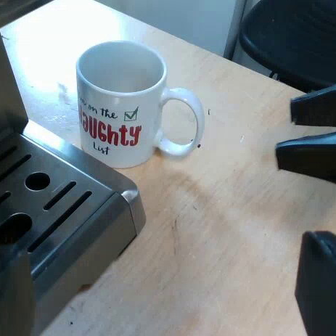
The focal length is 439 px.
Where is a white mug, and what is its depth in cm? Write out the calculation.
Location: (121, 104)
Opposite edges: (78, 107), (198, 99)
Apparent span = √((198 - 78)² + (107 - 99)²) = 120 px
Actual span ≈ 10.8 cm
Distance = focal length × actual span / apparent span = 439 × 10.8 / 120 = 39.5 cm
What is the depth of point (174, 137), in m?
0.473
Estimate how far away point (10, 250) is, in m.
0.110
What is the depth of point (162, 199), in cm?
41.5
